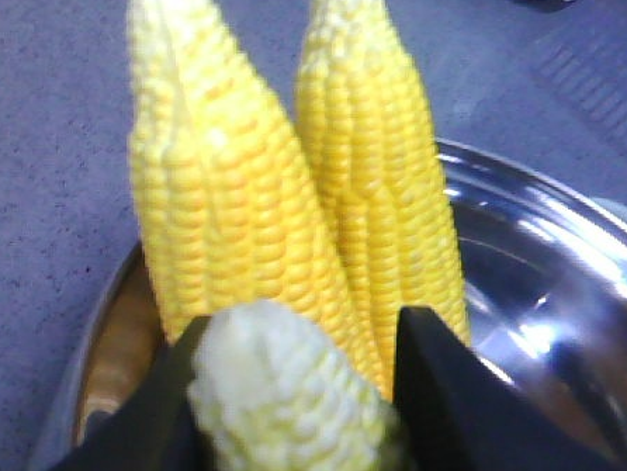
Query: What's the depth to pixel x=371, y=397? (Unit: centimetres)
Result: 9.3cm
Query: What's the length of the vector from pixel x=371, y=397 to pixel x=467, y=183? (Unit: centimetres)
Result: 18.8cm
Query: Can you measure pixel x=425, y=113 to pixel x=220, y=241? (Unit: centimetres)
Result: 8.3cm
Query: depth of pixel x=526, y=346
(Unit: centimetres)
Result: 29.5cm
Query: Which sits further from the lens, pixel x=449, y=407 or pixel x=18, y=355?
Result: Pixel x=18, y=355
Query: What distance is pixel x=467, y=183 from the camera at? (Unit: centimetres)
Result: 26.9cm
